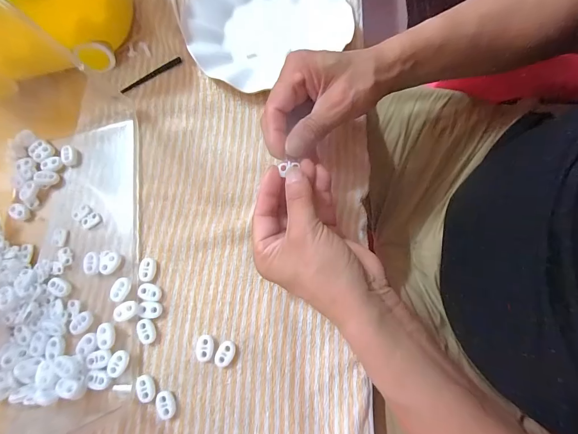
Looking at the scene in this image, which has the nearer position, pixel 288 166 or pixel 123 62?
pixel 288 166

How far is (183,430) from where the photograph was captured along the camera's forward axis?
0.882 feet

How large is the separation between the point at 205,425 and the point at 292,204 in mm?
206

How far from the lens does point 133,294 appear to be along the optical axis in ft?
0.965

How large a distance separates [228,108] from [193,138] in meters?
0.051

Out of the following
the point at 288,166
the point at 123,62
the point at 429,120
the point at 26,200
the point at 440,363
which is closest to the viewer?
the point at 440,363

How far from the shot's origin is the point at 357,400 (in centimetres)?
27.2

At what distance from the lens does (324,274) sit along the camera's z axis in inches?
8.35

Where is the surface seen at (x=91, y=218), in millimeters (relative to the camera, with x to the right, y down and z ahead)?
(-198, 2, 311)

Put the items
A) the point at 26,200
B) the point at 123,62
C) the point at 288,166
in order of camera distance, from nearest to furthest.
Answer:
the point at 288,166 → the point at 26,200 → the point at 123,62

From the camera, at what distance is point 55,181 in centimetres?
32.1

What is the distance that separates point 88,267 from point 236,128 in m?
0.201

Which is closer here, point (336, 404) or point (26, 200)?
point (336, 404)

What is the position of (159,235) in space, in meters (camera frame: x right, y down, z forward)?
(-0.130, 0.019, 0.311)

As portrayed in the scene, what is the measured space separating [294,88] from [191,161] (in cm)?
14.2

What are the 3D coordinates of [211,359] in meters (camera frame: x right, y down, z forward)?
(-0.069, 0.127, 0.278)

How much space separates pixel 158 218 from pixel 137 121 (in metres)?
0.111

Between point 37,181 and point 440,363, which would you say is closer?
point 440,363

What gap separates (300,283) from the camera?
0.223 metres

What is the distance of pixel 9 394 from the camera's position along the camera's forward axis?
0.876 ft

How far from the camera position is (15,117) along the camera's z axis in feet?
1.138

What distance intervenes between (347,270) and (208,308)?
14.8 cm

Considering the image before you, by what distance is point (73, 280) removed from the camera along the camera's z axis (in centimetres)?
29.9
